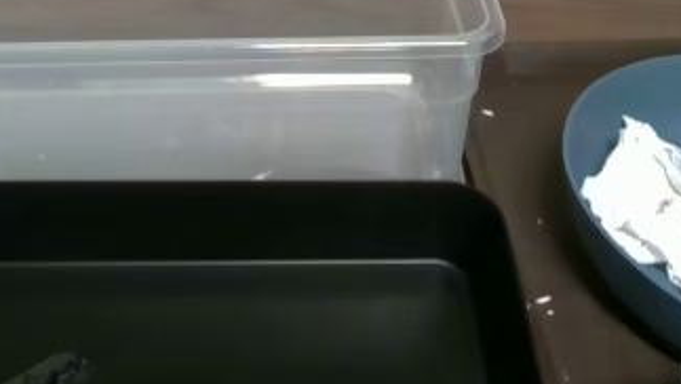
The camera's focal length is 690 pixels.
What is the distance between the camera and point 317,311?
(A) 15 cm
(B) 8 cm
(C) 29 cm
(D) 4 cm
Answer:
(C)
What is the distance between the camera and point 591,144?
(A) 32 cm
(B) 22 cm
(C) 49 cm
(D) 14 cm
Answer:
(A)
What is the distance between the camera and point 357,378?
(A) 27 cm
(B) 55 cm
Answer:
(A)
